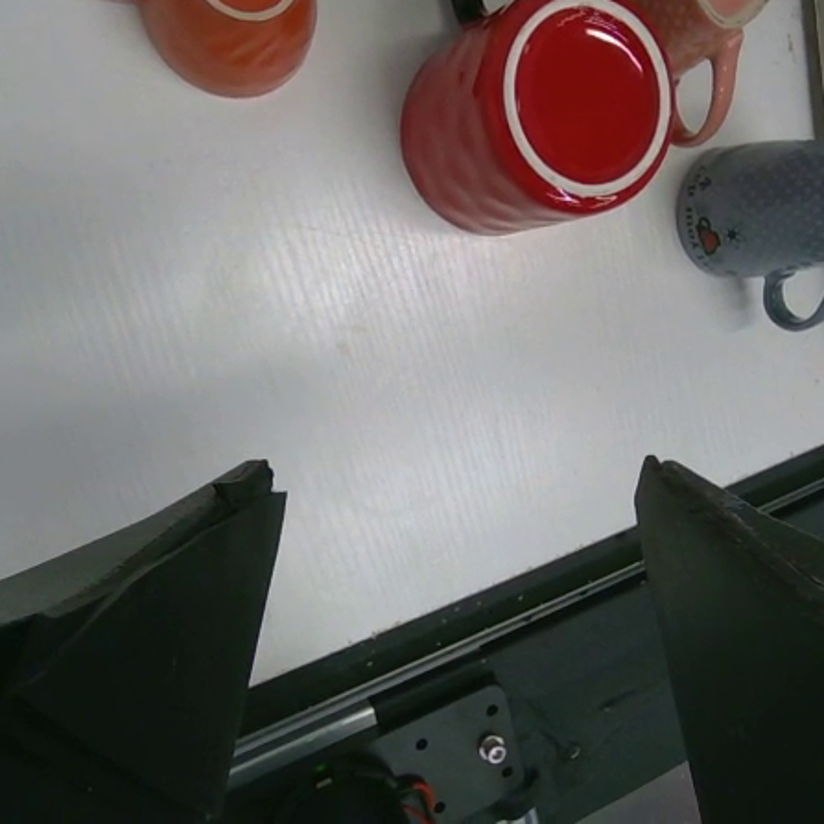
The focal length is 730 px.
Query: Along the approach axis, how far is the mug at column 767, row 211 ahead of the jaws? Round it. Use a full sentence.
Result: In the pointing direction, the distance still to close between the jaws and the mug at column 767, row 211 is 19 cm.
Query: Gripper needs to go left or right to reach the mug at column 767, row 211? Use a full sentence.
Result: To line up with the mug at column 767, row 211, the gripper must shift right.
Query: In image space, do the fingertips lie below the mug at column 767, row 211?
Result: Yes.
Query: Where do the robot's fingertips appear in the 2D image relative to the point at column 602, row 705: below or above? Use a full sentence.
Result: In the 2D image, the robot's fingertips are above the point at column 602, row 705.
